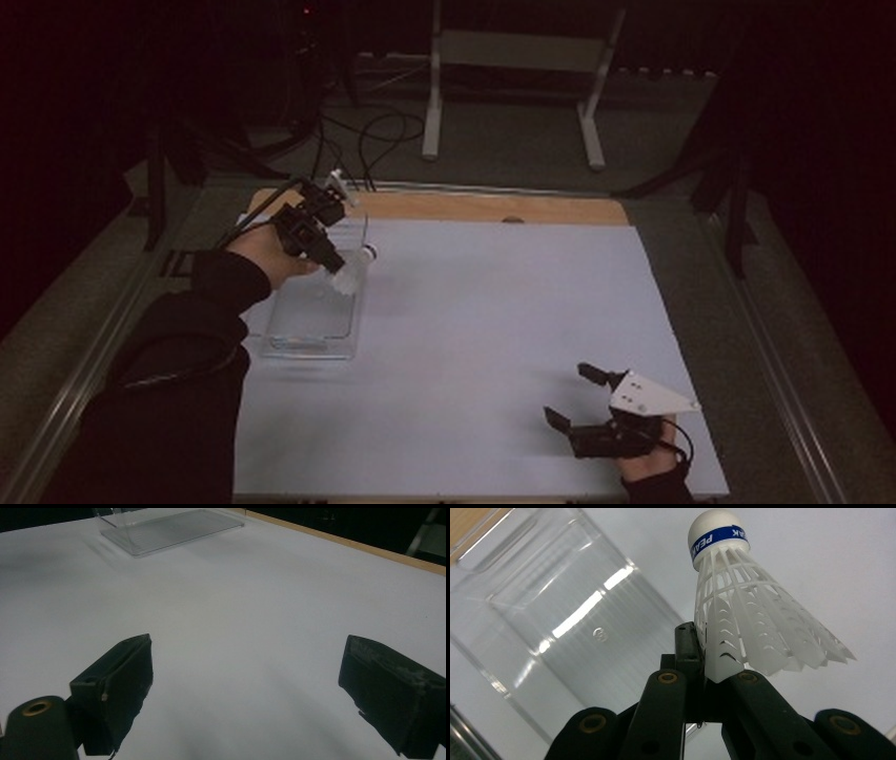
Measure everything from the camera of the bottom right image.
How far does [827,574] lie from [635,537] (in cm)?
23.2

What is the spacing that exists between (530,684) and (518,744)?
7.4 cm

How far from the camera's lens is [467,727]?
10.70 inches

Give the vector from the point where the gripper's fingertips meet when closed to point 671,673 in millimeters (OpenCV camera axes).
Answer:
(-10, 6, -37)

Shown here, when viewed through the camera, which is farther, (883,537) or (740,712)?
(883,537)

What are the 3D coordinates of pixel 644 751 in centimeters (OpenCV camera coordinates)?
(-0.6, 2.5, 4.9)

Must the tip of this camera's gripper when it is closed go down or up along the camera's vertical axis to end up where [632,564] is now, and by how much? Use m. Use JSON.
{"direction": "up", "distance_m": 0.090}

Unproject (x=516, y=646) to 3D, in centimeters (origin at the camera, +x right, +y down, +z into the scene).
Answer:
(-18.5, 1.4, 26.9)

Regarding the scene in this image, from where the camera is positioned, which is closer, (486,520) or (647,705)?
(647,705)

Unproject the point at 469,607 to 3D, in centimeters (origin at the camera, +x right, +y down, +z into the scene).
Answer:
(-24.1, -3.2, 26.8)

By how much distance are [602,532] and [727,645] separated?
24.4 centimetres

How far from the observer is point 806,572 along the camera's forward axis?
26.9 centimetres

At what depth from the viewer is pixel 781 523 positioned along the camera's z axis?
267 millimetres

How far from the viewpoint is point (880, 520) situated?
0.268 m

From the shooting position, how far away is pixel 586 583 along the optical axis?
0.267 meters

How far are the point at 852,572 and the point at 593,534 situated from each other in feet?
1.014

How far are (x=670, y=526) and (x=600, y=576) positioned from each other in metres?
0.100

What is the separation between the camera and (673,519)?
266 mm

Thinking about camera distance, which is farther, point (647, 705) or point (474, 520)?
point (474, 520)

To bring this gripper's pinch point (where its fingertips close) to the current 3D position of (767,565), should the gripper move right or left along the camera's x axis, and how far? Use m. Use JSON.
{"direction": "right", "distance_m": 0.101}

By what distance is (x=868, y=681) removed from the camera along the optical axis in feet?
0.892

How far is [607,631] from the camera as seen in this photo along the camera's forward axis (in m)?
0.268

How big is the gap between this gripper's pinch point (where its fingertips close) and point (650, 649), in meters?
0.160

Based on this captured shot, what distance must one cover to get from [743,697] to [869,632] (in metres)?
0.297

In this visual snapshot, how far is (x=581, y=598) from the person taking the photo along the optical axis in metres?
0.267
